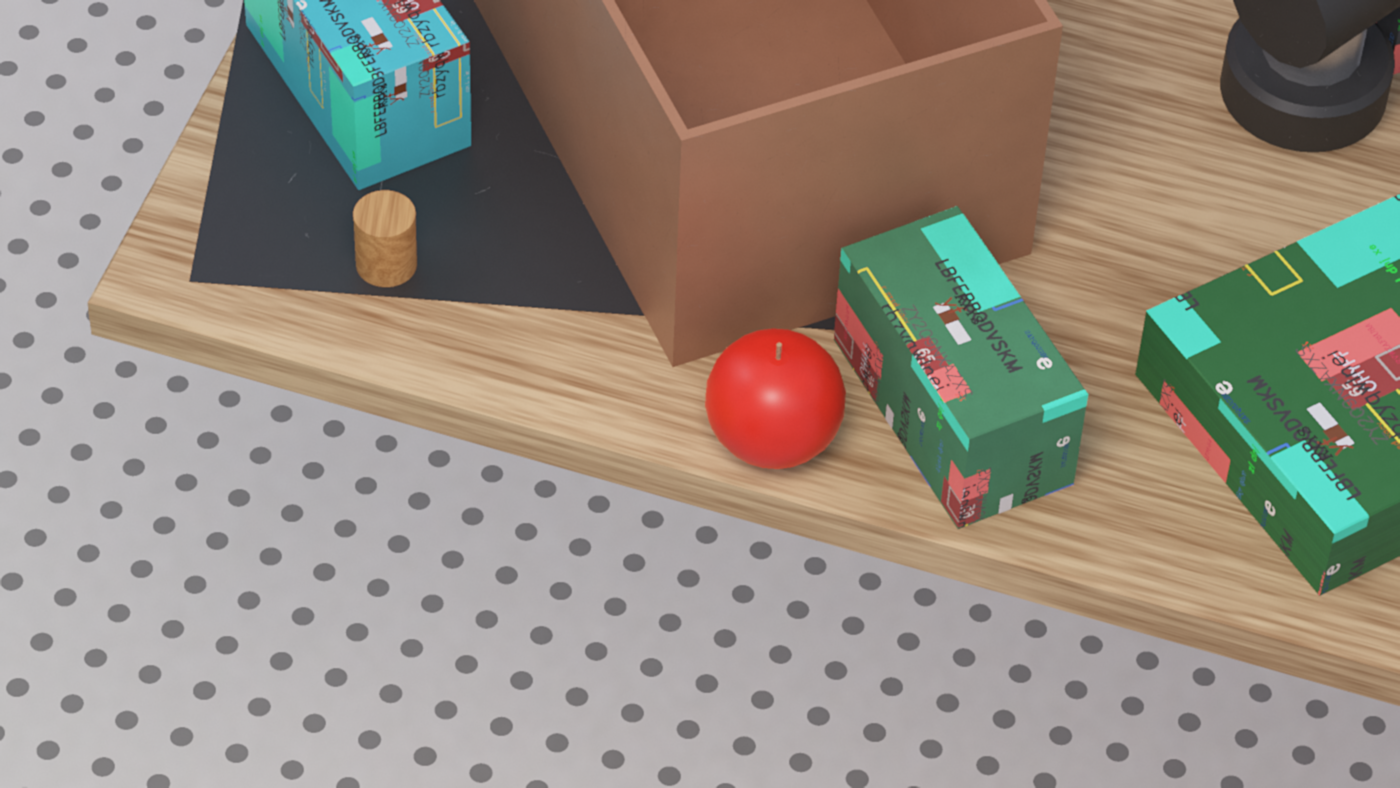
Is the box located at (959, 367) in excess of 1 meter from the lens?
Yes
What depth would a depth sensor at the camera report for the cylinder located at (385, 238)?
About 2.17 meters
I'd like the distance from the camera to the spot at (882, 126).
About 2.09 meters
is the camera less than 4 meters away from the spot at (962, 472)
Yes
Distance of the spot at (743, 135) from the lens?
About 2.05 meters
